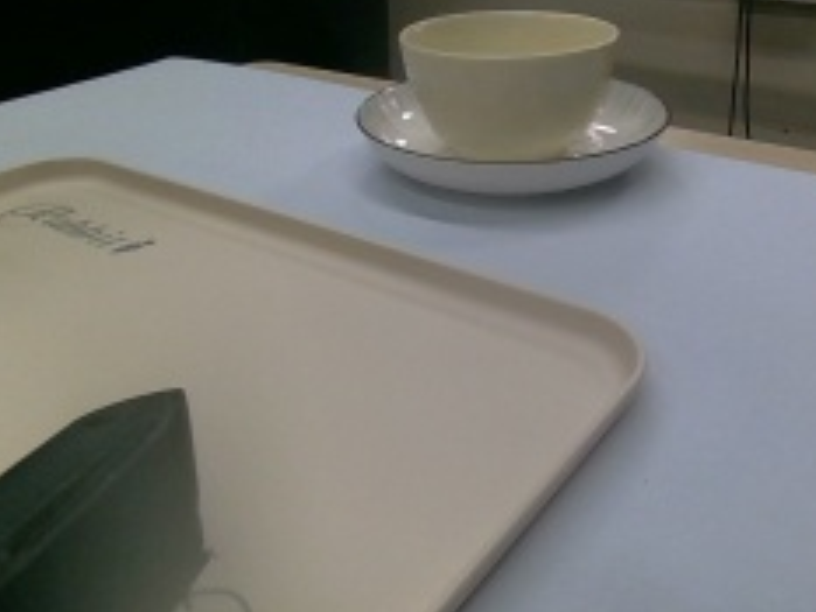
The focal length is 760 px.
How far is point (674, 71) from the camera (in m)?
1.539
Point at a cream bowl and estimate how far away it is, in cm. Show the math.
Position in the image: (509, 68)
Opposite edges: (415, 85), (607, 85)
Span in the image = 607 − 415 = 192 px
True span ≈ 10.2 cm
Distance from the camera = focal length × true span ÷ span in the image = 760 × 10.2 ÷ 192 = 40.4 cm
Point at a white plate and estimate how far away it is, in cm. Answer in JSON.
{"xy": [632, 117], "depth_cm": 45.7}
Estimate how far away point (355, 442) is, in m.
0.244
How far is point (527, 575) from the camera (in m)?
0.203
